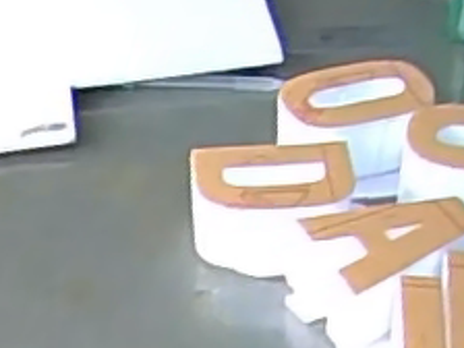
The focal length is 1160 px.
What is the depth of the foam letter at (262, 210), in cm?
61.8
